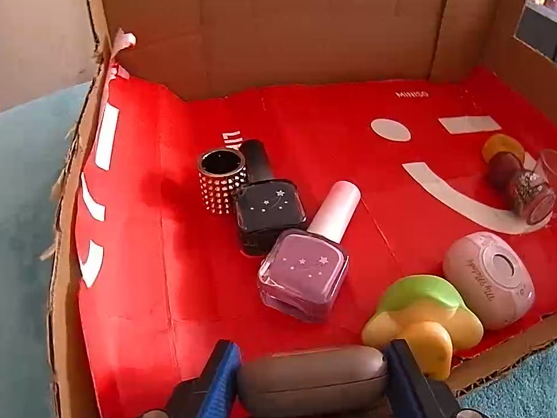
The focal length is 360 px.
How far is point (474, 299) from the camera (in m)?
0.155
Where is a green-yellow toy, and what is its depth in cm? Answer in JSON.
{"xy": [421, 310], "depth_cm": 12.9}
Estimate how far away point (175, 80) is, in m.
0.246
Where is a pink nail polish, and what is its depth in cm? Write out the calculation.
Pixel: (301, 276)
Edge pixels: (283, 232), (347, 261)
Apparent span = sqrt((347 - 283)^2 + (261 - 232)^2) = 70 px
Actual span ≈ 3.2 cm
Distance from the camera = focal length * actual span / apparent span = 360 * 3.2 / 70 = 16.5 cm
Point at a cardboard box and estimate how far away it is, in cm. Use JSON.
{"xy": [223, 15], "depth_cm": 21.7}
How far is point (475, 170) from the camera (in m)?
0.244
